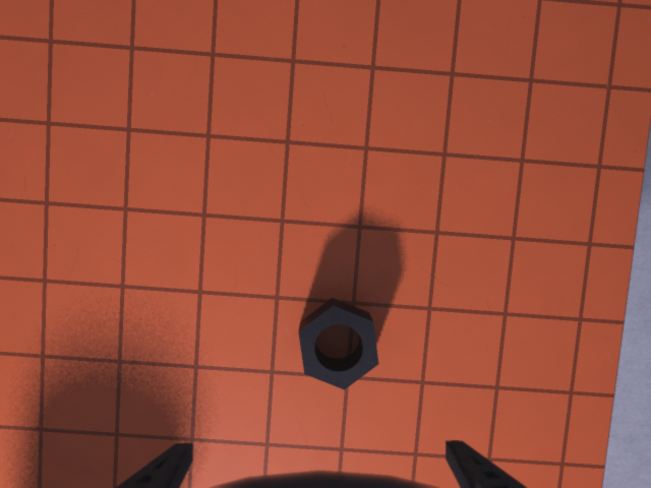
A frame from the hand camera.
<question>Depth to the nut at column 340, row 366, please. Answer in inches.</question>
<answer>Close to 10 inches.</answer>
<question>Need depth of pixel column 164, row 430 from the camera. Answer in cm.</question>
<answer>Maybe 26 centimeters.</answer>
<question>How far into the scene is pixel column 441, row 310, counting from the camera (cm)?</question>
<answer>It's 26 centimeters away.</answer>
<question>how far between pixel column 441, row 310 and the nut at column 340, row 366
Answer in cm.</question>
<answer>Roughly 6 centimeters.</answer>
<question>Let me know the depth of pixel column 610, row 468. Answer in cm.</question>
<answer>Its depth is about 109 centimeters.</answer>
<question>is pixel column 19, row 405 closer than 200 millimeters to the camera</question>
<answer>No.</answer>
